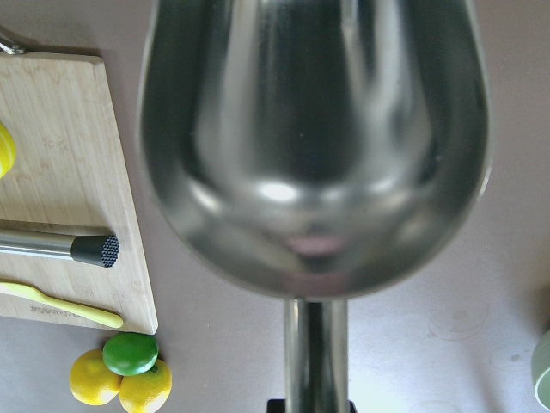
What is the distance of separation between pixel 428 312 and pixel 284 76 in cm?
39.3

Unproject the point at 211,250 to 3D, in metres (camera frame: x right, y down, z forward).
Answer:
(-0.017, 0.012, 0.107)

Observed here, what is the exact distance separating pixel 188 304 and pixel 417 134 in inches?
16.01

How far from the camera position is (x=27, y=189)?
14.82 inches

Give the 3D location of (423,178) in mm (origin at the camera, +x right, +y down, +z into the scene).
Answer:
(43, -8, 116)

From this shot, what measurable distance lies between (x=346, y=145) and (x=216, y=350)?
0.47m

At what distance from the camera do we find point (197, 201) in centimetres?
10.8

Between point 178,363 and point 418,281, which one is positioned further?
point 178,363

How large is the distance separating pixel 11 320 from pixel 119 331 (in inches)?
6.01

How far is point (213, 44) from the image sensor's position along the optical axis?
0.12 metres

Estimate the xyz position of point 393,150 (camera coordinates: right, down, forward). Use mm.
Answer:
(33, -16, 112)

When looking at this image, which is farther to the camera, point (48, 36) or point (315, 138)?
point (48, 36)

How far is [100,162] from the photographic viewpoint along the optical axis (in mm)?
350

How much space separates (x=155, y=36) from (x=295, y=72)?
0.06m

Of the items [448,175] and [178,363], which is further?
[178,363]

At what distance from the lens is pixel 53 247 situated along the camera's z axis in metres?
0.38

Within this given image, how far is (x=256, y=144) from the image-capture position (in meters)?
0.10

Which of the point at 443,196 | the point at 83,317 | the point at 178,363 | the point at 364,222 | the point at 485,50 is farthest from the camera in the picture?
the point at 178,363

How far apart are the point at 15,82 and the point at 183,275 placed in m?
0.24

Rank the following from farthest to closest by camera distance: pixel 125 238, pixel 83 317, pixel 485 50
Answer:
pixel 83 317 → pixel 125 238 → pixel 485 50

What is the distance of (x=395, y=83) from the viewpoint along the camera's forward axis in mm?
120

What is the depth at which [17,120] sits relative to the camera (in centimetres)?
33.5

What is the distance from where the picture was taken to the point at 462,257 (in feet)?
1.27
